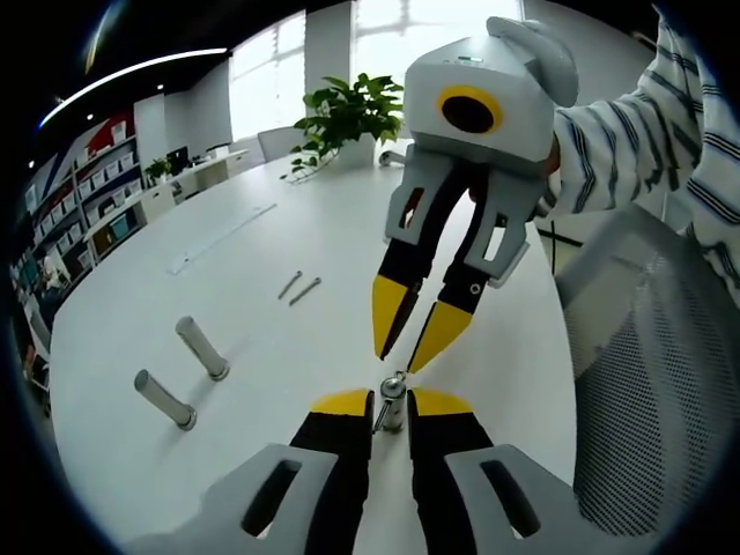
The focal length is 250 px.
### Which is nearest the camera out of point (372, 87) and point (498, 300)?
Point (498, 300).

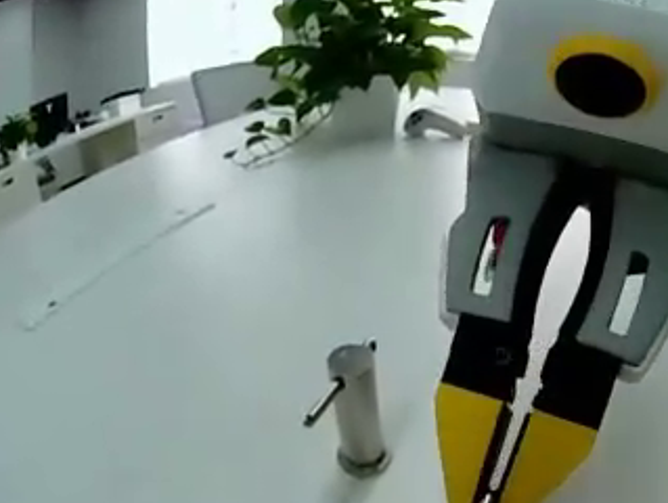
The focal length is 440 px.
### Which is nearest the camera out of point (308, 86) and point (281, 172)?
Point (281, 172).

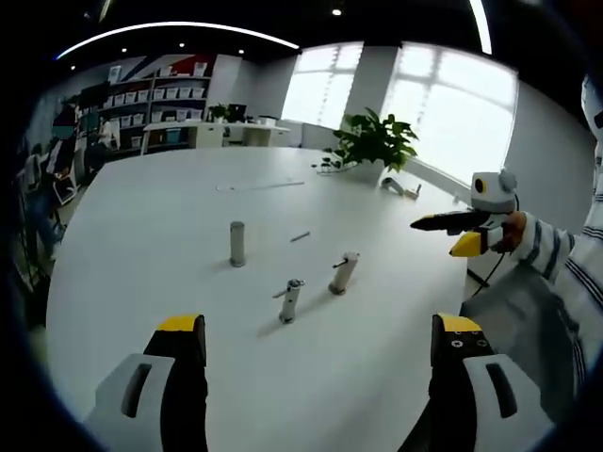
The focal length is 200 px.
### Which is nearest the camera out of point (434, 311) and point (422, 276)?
Point (434, 311).

